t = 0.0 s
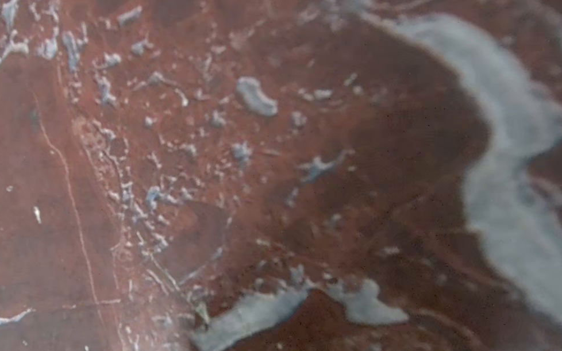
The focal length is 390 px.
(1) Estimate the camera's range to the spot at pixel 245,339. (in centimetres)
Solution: ~9.5 centimetres.
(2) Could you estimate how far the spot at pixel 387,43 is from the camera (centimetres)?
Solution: ~8.0 centimetres.
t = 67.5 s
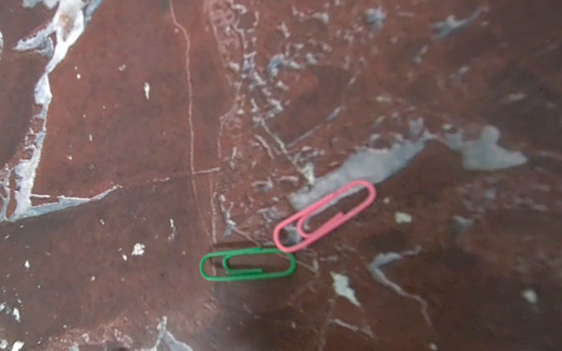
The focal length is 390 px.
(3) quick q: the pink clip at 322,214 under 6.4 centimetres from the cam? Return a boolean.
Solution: False
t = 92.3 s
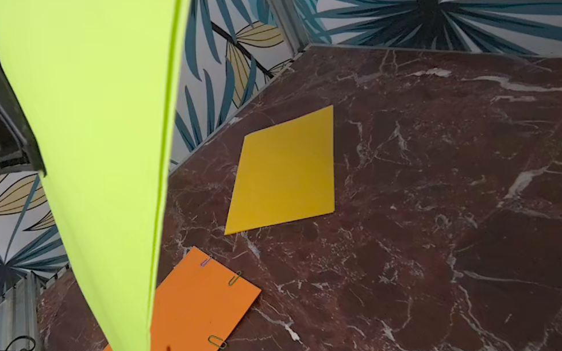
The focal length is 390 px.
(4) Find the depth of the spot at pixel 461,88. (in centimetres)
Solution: ~56.0 centimetres.
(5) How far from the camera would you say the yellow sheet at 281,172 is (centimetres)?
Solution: ~58.5 centimetres.
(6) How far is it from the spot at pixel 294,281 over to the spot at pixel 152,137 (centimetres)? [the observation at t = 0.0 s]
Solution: ~4.6 centimetres.
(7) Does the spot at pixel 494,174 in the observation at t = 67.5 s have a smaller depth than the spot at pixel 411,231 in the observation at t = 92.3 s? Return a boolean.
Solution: True
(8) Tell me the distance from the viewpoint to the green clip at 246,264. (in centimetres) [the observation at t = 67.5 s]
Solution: ~11.6 centimetres.
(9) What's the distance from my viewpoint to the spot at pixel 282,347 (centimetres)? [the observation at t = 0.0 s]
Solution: ~9.3 centimetres.
